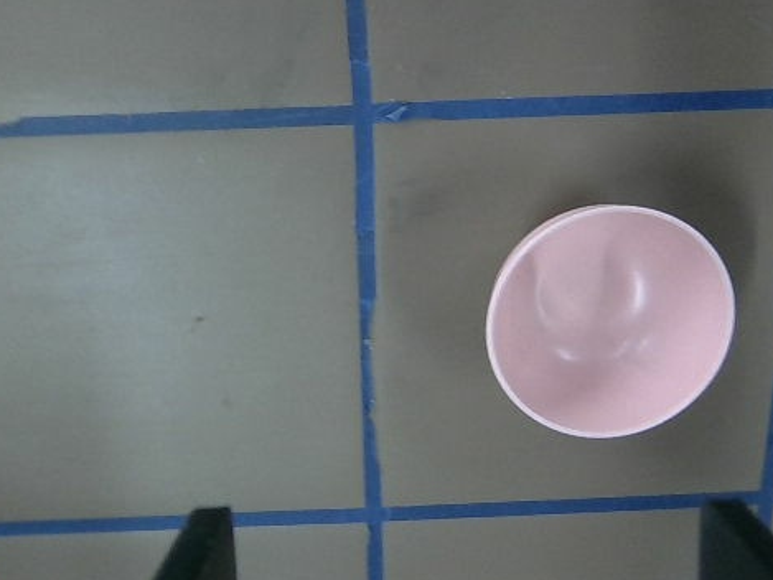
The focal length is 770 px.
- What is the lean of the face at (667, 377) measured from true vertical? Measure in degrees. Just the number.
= 22
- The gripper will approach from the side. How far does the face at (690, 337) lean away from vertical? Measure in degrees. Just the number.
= 23
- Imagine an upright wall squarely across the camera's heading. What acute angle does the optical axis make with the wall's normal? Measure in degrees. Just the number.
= 71
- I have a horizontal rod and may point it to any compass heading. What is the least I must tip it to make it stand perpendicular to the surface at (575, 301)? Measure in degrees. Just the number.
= 89
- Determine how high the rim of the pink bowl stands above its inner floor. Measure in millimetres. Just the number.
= 52
